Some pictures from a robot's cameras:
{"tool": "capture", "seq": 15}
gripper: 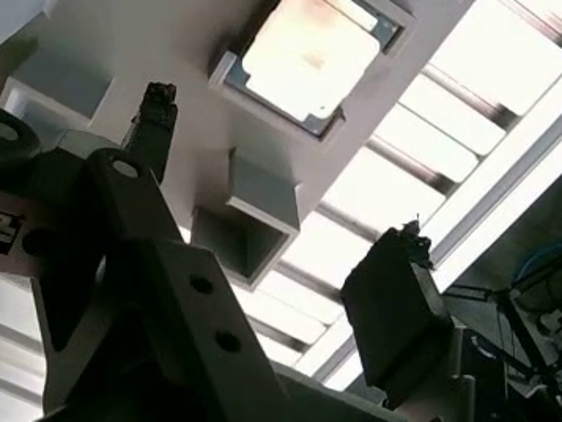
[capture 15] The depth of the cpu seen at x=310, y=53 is 246 millimetres.
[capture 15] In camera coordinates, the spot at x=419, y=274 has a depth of 141 millimetres.
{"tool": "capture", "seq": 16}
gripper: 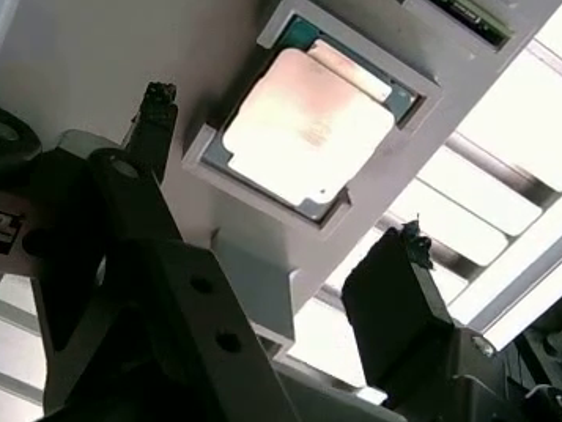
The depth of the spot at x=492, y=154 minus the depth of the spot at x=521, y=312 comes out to -36 millimetres.
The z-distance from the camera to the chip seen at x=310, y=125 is 197 millimetres.
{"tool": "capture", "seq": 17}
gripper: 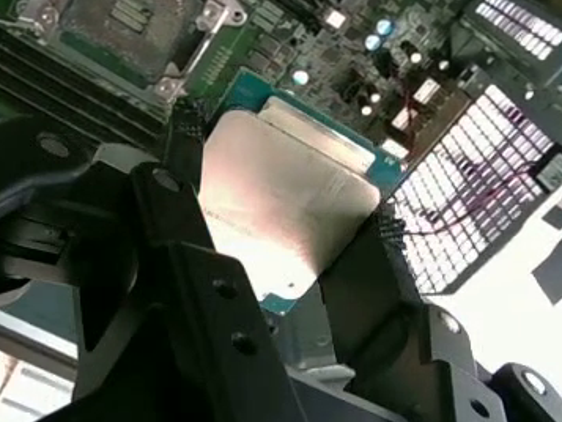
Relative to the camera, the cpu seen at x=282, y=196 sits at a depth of 144 millimetres.
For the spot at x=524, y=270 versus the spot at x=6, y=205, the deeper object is the spot at x=524, y=270.
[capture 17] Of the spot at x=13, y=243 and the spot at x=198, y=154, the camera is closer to the spot at x=13, y=243.
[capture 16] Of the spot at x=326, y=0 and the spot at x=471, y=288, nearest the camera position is the spot at x=326, y=0.
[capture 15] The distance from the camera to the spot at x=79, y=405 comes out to 70 millimetres.
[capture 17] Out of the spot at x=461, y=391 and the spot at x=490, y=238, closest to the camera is the spot at x=461, y=391.
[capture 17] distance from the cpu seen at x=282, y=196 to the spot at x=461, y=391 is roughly 63 millimetres
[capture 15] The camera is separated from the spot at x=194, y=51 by 258 millimetres.
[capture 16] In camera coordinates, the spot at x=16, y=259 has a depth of 99 millimetres.
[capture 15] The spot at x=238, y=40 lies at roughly 257 millimetres from the camera.
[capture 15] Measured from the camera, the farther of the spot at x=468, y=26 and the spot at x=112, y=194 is the spot at x=468, y=26.
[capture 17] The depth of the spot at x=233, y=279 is 89 millimetres.
